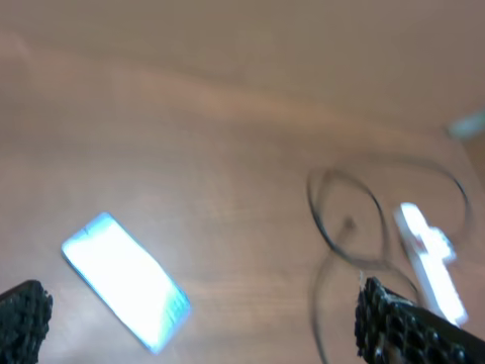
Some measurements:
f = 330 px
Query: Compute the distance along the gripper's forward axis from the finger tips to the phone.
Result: Around 25 cm.
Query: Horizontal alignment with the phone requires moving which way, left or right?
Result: Left.
